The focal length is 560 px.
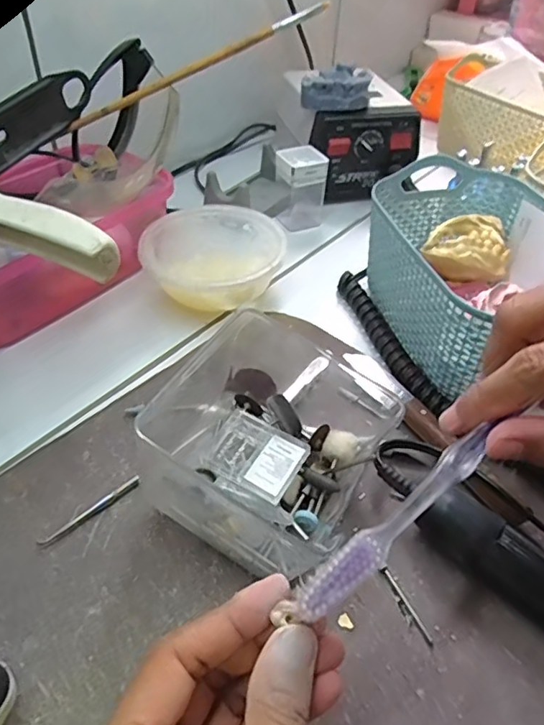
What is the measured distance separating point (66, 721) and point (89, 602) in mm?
46

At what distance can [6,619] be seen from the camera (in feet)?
0.809

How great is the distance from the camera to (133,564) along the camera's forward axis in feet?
0.887

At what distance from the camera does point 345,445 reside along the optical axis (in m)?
0.292

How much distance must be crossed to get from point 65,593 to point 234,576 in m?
0.077

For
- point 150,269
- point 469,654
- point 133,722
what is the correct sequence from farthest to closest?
point 150,269 > point 469,654 > point 133,722

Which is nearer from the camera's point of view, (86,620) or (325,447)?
(86,620)

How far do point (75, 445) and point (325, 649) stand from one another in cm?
18.4

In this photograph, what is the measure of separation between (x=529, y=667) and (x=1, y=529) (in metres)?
0.251

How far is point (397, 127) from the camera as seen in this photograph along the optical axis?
0.496 m

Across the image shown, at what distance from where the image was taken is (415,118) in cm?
49.8

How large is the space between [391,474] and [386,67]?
29.45 inches

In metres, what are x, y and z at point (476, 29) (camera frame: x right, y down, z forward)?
(0.279, -0.453, 0.760)

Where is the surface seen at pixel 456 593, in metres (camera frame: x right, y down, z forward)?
(0.087, 0.109, 0.266)

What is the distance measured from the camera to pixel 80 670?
236 mm

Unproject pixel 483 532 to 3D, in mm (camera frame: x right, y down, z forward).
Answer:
(97, 78, 258)

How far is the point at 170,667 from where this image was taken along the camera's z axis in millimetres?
183

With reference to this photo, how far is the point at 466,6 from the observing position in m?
0.795

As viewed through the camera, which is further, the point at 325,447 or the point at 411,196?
the point at 411,196

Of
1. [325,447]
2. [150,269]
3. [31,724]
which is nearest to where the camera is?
[31,724]

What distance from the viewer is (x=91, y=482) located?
30.2cm

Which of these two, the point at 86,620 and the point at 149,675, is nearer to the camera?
the point at 149,675
